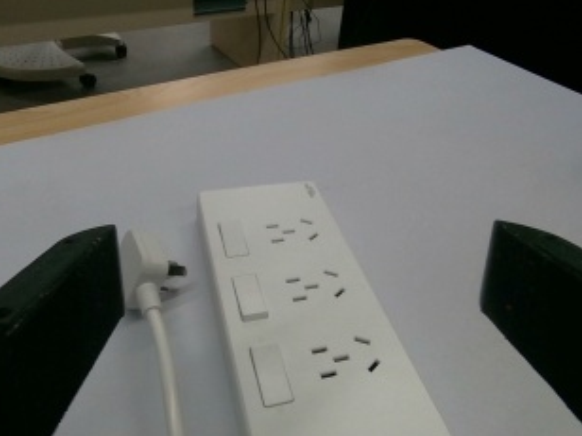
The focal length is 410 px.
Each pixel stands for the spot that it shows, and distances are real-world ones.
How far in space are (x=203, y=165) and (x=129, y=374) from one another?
0.185 m

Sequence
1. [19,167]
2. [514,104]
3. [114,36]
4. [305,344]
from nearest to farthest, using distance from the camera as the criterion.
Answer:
[305,344] < [19,167] < [514,104] < [114,36]

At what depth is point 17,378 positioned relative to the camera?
0.059 metres

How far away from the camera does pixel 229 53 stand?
1985mm

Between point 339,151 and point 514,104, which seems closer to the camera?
point 339,151

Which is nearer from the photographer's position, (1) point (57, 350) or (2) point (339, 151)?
(1) point (57, 350)

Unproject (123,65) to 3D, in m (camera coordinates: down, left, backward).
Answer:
(-0.709, 0.775, -1.836)

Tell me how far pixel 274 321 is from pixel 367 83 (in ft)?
1.216

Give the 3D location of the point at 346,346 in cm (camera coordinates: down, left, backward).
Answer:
(6.4, -2.7, -20.6)

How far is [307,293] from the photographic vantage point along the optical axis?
226mm

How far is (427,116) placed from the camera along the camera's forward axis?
0.451 meters

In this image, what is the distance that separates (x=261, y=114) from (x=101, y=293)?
34.9 cm

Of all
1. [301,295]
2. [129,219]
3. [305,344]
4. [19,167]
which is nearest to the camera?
[305,344]

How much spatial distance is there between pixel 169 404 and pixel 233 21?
1.975m

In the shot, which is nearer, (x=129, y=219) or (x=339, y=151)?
(x=129, y=219)

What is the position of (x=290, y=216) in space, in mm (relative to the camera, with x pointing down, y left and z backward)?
(-1, 1, -270)

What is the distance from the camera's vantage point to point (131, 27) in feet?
4.484

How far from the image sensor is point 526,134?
44.5 centimetres

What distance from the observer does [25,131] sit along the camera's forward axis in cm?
37.4

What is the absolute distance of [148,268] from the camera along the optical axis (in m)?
0.210

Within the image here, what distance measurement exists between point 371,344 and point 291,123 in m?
0.256

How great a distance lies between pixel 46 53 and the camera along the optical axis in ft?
5.295

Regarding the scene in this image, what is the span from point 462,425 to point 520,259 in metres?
0.158
